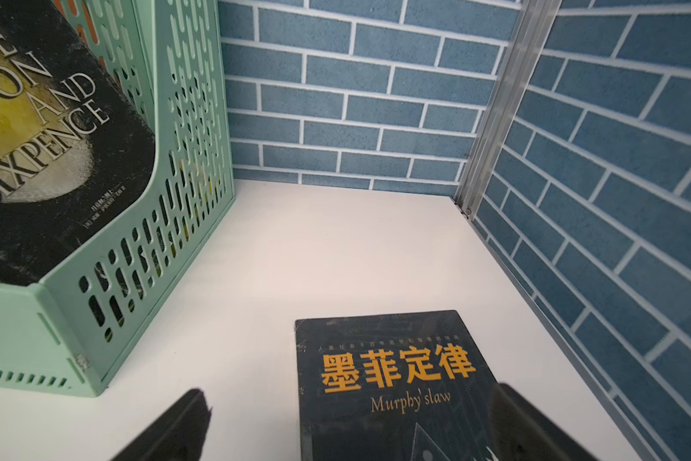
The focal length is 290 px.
(1) What lateral offset do the fingertips have to make up to be aligned with the dark book at (398,382) (centimeters)? Answer in JSON. Use signs: + is right.
Solution: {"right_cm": 4.1}
(2) The dark book at (398,382): still ahead of the fingertips after they advance 19 cm in the direction they face? Answer in JSON.
Solution: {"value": false}
